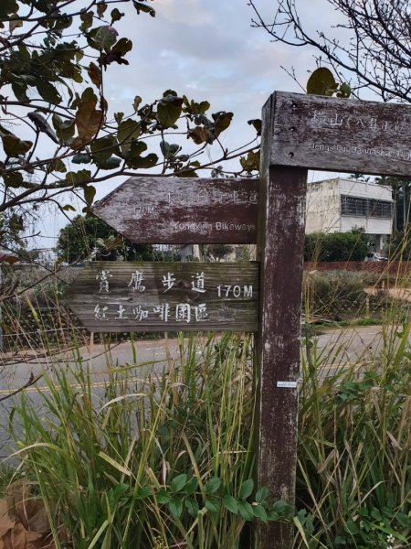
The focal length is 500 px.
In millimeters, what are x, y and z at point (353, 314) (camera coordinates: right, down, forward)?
(780, 209, 2633)

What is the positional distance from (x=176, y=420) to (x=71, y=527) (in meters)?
0.54

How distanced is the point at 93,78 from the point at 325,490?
1722 mm

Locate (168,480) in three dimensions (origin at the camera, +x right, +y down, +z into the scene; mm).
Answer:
(-137, 761, 1852)

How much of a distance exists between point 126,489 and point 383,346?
54.3 inches

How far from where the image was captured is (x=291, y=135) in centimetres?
186

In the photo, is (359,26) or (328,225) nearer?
(328,225)

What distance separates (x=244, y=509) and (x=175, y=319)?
2.29ft

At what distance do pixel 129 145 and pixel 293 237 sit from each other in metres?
0.69

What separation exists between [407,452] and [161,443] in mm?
1007

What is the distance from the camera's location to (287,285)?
6.24ft

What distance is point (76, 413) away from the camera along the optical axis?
1.92 meters

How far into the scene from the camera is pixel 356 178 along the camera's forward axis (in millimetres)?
2844

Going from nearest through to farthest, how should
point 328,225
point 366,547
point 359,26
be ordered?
point 366,547 < point 328,225 < point 359,26

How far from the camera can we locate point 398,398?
2283mm

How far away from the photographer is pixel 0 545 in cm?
172

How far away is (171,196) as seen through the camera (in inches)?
77.2

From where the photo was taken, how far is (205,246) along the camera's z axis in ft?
9.68

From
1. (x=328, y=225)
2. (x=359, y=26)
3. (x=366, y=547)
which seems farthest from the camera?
(x=359, y=26)

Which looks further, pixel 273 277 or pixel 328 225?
pixel 328 225

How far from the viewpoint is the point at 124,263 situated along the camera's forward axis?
1.89m

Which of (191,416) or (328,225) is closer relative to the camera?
(191,416)

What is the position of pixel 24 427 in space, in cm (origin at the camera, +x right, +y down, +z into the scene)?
(-73, 62, 202)
